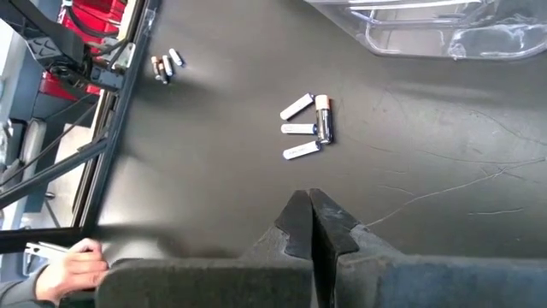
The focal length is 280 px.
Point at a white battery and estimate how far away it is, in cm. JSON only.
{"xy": [304, 102], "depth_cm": 30.4}
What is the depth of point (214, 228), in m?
0.371
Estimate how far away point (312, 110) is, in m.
0.302
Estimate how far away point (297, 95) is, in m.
0.319
